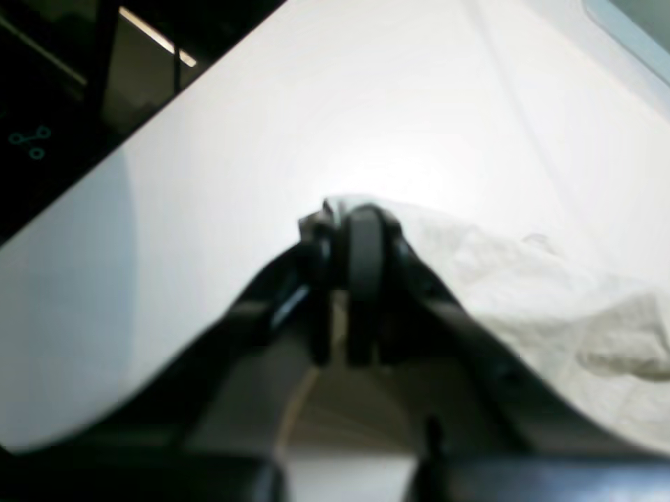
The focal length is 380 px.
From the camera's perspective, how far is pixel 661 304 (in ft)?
1.05

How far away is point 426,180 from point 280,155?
14.0cm

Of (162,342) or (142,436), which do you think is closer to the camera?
(142,436)

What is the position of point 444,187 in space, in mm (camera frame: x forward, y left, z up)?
(365, -106, 61)

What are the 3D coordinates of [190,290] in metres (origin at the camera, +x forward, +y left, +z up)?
(0.288, 0.108, -0.030)

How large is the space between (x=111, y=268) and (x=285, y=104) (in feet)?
0.67

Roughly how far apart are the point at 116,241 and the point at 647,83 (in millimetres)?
653

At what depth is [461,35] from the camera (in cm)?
44.0

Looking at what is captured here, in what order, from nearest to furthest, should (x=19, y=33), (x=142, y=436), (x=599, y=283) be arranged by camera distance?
(x=142, y=436) < (x=599, y=283) < (x=19, y=33)

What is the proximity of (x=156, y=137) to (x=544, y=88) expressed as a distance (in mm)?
426

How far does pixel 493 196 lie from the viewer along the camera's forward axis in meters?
0.38

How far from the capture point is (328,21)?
1.321 ft

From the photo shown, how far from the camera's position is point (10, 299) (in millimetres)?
263

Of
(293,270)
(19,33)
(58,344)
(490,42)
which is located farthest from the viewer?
(19,33)

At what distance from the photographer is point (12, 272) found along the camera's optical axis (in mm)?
268

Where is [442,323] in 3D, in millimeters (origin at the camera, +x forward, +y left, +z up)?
(75, -21, -15)

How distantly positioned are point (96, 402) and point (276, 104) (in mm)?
277

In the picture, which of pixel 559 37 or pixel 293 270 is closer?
pixel 293 270

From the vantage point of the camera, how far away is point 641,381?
339mm

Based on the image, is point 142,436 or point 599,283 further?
point 599,283

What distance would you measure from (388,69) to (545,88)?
7.82 inches

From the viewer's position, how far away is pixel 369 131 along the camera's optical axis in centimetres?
36.8

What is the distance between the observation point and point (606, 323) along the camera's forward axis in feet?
1.04
